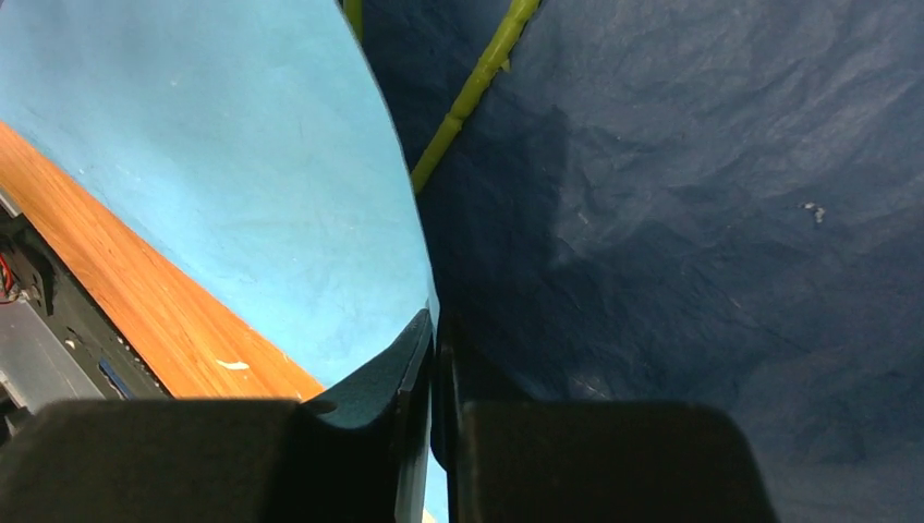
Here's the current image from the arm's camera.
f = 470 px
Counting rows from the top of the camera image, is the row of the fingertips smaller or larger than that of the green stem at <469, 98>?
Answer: Larger.
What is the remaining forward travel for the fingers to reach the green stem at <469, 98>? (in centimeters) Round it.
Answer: 2
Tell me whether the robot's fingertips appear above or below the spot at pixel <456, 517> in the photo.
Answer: Above.
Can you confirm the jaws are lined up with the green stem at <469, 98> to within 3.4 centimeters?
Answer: No.
